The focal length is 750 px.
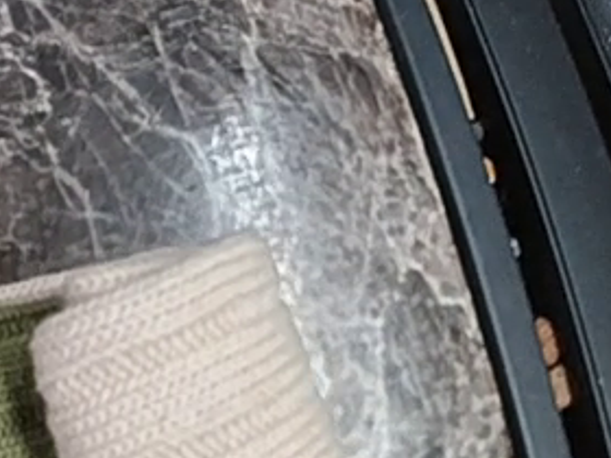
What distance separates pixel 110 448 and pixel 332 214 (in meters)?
0.06

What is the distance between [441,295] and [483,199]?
0.064ft

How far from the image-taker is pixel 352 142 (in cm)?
12.3

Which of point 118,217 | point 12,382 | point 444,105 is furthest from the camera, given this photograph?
point 444,105

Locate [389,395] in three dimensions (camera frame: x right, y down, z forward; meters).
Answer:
(0.013, 0.025, 0.113)

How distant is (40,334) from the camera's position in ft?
0.26

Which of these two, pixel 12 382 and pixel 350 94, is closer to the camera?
pixel 12 382

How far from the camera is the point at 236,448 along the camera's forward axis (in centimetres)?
7.7

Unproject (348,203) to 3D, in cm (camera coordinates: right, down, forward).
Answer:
(0.7, -0.4, 12.0)

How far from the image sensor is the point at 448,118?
0.13 meters

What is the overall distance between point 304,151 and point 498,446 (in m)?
0.06

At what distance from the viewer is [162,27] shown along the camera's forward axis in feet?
0.39

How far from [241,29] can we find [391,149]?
3.2cm

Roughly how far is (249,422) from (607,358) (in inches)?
3.03

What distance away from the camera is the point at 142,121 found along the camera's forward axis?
0.372 feet

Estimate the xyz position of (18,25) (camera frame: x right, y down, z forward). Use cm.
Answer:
(-4.6, -3.4, 11.2)

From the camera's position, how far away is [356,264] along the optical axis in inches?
4.61

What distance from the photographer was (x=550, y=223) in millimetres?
130

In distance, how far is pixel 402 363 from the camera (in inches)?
4.51

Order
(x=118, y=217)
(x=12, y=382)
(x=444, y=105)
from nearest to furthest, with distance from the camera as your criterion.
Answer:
(x=12, y=382)
(x=118, y=217)
(x=444, y=105)

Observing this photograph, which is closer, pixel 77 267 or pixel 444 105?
pixel 77 267

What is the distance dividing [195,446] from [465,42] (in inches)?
3.71
